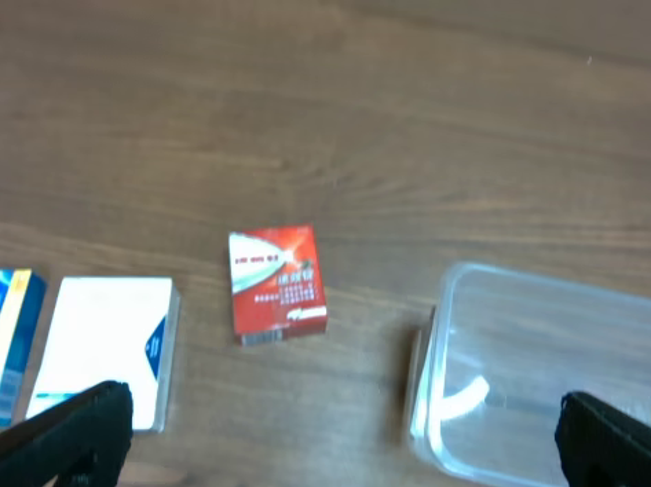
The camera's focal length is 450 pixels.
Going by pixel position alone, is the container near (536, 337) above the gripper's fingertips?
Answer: yes
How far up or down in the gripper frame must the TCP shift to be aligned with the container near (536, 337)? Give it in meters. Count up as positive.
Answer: -0.161
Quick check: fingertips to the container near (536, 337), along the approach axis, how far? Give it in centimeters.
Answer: 23.5
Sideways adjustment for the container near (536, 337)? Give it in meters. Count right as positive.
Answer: +0.163
